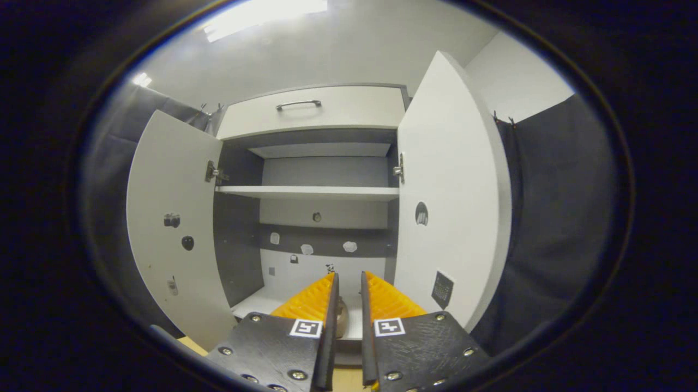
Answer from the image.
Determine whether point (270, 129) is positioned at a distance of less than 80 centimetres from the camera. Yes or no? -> yes
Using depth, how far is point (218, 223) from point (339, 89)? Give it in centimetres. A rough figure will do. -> roughly 52 centimetres
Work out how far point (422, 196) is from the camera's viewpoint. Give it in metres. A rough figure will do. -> roughly 0.21 metres
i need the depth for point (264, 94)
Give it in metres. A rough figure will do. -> roughly 0.36 metres
